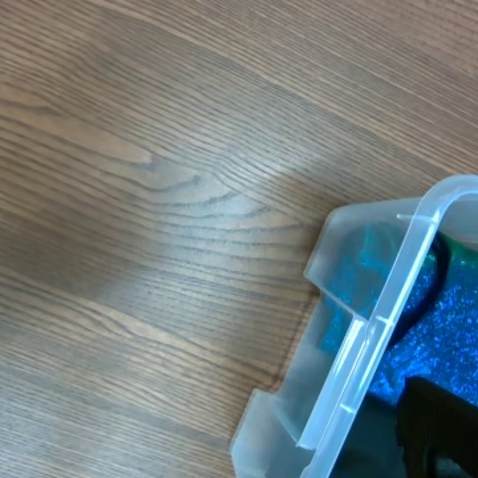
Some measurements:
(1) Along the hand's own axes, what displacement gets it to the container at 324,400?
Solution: Right 7.6 centimeters; down 11.1 centimeters; forward 10.3 centimeters.
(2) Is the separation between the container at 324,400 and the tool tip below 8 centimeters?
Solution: No.
